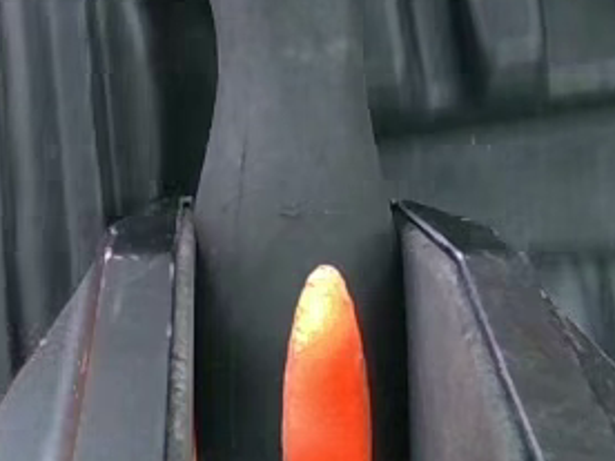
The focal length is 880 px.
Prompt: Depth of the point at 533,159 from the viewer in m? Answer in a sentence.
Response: From the lens, the point at 533,159 is about 0.114 meters away.

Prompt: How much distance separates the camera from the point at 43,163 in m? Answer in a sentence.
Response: The point at 43,163 has a depth from the camera of 0.097 meters.

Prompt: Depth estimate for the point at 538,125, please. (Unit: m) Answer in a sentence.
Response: The camera depth at the point at 538,125 is 0.113 meters.

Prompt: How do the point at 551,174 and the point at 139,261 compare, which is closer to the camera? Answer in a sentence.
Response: Of the point at 551,174 and the point at 139,261, nearest the camera position is the point at 139,261.

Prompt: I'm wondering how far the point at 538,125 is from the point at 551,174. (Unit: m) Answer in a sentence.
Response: The distance from the point at 551,174 to the point at 538,125 is 0.007 meters.

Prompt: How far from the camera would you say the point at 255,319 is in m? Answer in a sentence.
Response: The distance from the camera to the point at 255,319 is 0.080 meters.

